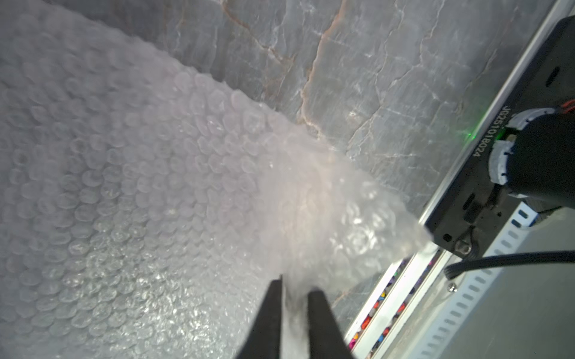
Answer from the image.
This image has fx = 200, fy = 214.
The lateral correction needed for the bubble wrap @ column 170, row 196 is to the left.
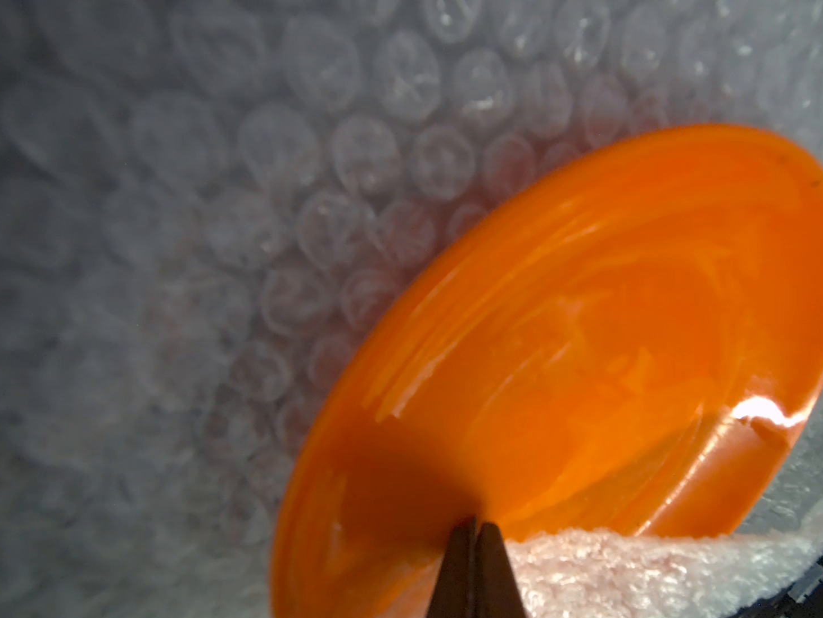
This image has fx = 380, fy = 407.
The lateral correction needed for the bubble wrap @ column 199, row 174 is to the left.
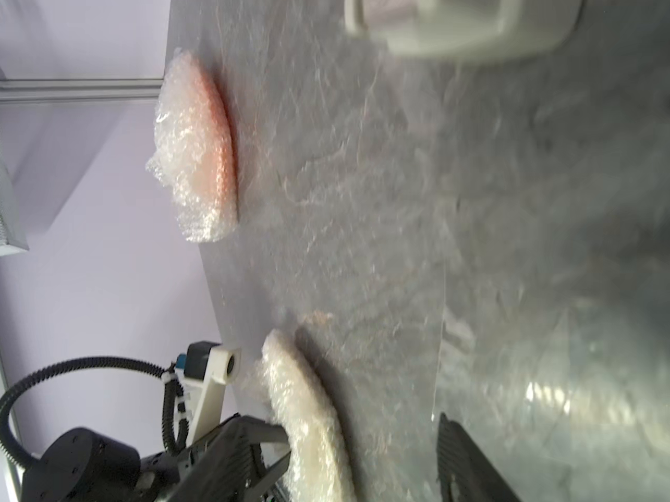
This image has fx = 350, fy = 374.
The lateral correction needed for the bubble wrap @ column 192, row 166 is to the left.
